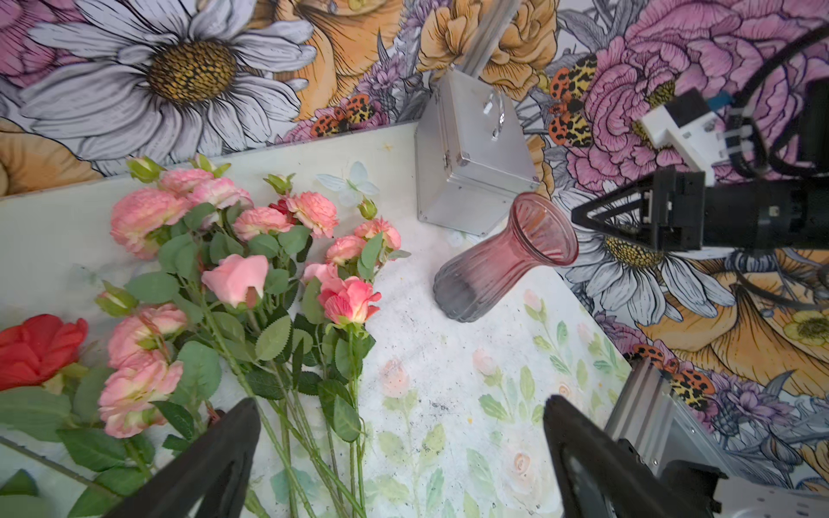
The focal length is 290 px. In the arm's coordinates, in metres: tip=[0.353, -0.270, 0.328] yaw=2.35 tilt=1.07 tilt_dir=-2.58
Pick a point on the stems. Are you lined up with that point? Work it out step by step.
Stems: at (312, 451)
Going straight down, the gripper lands at: (309, 436)
Gap right in the image ~ 0.004 m
Gap up in the image ~ -0.014 m
Image right, in the arm's axes = (cos(yaw), sin(yaw)) = (cos(2.35), sin(2.35)) = (-0.703, 0.711)
Image up, in the arm's axes = (-sin(yaw), cos(yaw)) = (-0.711, -0.703)
Move = gap right * image right + gap up * image up = 0.004 * (-0.703, 0.711) + (-0.014) * (-0.711, -0.703) = (0.007, 0.013) m
Target = tip + move = (0.353, -0.270) + (0.007, 0.013) = (0.360, -0.257) m
Length of the move = sqrt(0.007**2 + 0.013**2) = 0.015 m
Lined up (within 0.02 m)? 0.015 < 0.02, so yes
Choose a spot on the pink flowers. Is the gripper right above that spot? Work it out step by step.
Pink flowers: at (234, 279)
Going straight down, the gripper lands at: (309, 436)
Gap right in the image ~ -0.105 m
Gap up in the image ~ 0.131 m
Image right, in the arm's axes = (cos(yaw), sin(yaw)) = (cos(2.35), sin(2.35)) = (-0.703, 0.711)
Image up, in the arm's axes = (-sin(yaw), cos(yaw)) = (-0.711, -0.703)
Move = gap right * image right + gap up * image up = -0.105 * (-0.703, 0.711) + 0.131 * (-0.711, -0.703) = (-0.019, -0.167) m
Target = tip + move = (0.353, -0.270) + (-0.019, -0.167) = (0.334, -0.437) m
Length of the move = sqrt((-0.019)**2 + (-0.167)**2) = 0.168 m
Lined up (within 0.02 m)? 0.168 >= 0.02, so no
